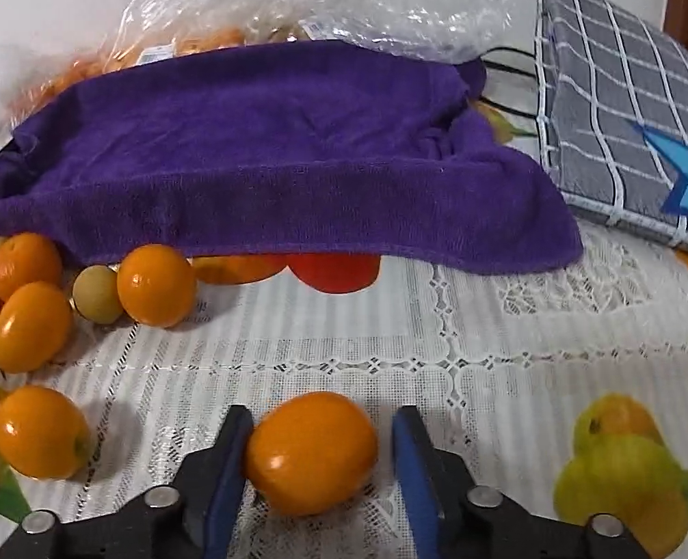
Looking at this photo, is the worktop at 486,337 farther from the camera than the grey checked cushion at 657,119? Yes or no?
No

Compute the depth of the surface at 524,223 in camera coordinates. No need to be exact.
0.16 meters

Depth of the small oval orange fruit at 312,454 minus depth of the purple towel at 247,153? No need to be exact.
-0.14 meters

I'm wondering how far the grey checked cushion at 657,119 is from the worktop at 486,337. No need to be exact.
0.25 meters

